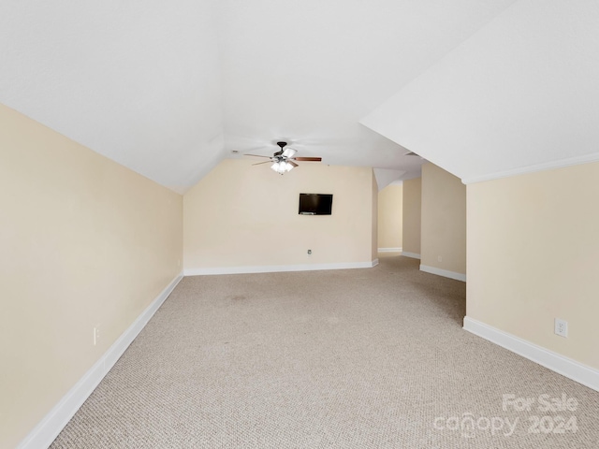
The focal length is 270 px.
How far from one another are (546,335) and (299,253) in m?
4.61

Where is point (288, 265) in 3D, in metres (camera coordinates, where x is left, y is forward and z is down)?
(0.25, 6.31, 0.95)

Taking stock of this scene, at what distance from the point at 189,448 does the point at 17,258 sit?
4.23ft

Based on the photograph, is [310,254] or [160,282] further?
[310,254]

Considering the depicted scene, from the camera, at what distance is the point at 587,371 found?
78.7 inches

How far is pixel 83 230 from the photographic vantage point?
1.88 metres

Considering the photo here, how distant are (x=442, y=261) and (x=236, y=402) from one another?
547 centimetres

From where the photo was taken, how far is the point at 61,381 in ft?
5.22

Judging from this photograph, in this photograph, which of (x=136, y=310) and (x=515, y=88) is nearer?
(x=515, y=88)

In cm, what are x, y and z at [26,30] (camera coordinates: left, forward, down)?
(104, 103, -74)

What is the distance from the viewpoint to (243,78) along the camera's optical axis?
2.47m

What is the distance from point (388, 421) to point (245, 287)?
137 inches

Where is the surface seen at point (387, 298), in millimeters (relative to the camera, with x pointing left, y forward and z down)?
(-1362, 4148, 1146)

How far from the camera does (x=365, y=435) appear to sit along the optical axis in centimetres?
153

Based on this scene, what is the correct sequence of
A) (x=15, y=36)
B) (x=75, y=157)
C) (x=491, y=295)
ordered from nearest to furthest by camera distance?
(x=15, y=36) < (x=75, y=157) < (x=491, y=295)

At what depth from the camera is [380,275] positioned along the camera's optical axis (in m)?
5.88

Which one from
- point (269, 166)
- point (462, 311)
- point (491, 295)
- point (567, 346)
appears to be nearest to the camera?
point (567, 346)

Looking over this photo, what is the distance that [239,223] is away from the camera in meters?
6.04

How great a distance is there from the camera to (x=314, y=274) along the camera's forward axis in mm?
5922

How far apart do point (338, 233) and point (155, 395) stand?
205 inches

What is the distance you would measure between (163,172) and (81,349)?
7.75ft

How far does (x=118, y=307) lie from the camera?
2445 mm

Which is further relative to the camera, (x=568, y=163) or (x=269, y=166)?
(x=269, y=166)
